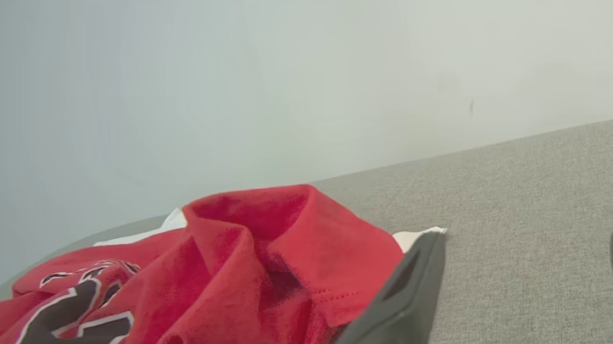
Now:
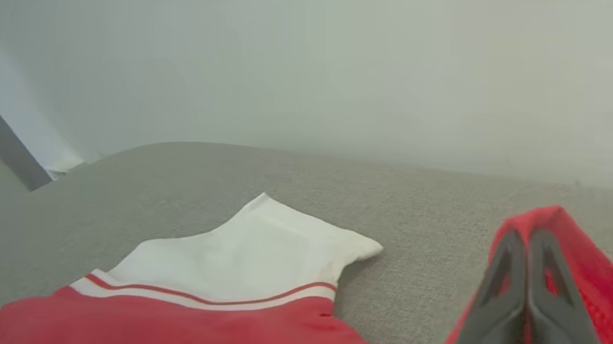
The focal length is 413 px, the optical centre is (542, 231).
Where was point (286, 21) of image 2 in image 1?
[180, 91]
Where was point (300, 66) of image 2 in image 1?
[200, 127]
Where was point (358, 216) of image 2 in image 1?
hidden
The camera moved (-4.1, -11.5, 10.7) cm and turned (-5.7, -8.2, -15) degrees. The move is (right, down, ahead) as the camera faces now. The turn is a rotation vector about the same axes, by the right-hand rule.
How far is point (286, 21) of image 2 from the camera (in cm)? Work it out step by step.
Same point in image 1: (180, 91)
Lens distortion: too large to triangulate
Estimated depth ≈ 49.6 cm
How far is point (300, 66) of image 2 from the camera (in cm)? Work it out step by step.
Same point in image 1: (200, 127)
Lens distortion: too large to triangulate
Estimated depth ≈ 52.6 cm
